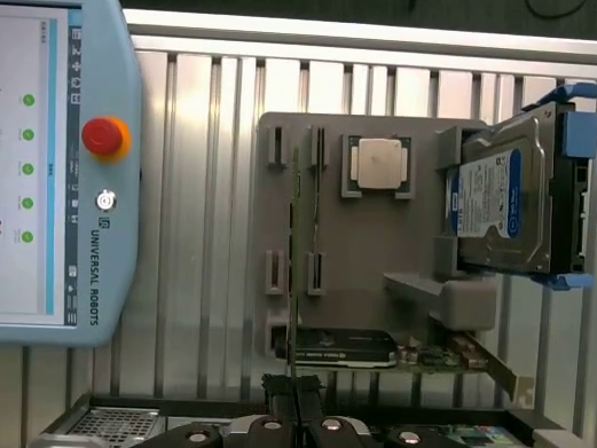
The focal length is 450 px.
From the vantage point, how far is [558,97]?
0.277 metres

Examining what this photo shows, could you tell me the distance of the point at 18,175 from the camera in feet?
1.180

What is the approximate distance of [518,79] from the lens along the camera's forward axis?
17.37 inches

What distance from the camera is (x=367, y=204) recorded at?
411 millimetres

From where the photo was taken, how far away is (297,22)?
16.44 inches

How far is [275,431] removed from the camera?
0.103 m

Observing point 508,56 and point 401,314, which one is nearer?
point 401,314

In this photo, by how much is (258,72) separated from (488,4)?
1.219 m

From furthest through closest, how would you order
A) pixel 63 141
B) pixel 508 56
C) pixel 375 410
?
pixel 508 56 > pixel 375 410 > pixel 63 141

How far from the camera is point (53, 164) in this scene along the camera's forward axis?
36.2 centimetres

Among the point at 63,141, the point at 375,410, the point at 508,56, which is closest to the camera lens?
the point at 63,141

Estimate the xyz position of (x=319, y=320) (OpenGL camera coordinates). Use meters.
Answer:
(0.018, -0.087, -0.403)

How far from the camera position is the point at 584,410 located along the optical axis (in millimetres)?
435

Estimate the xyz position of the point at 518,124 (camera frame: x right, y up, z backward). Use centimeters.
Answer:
(14.4, 6.5, -30.7)

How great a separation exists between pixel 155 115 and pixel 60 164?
9.2 centimetres

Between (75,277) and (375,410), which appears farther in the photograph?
(375,410)

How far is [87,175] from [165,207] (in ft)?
0.236

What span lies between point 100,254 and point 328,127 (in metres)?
0.224

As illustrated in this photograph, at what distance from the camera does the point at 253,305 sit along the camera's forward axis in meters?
0.405

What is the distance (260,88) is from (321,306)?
0.205m

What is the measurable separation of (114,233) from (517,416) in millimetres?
382

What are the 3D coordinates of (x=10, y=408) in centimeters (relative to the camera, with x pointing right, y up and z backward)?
(-26.3, -16.8, -38.6)

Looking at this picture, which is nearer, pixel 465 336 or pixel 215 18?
pixel 465 336
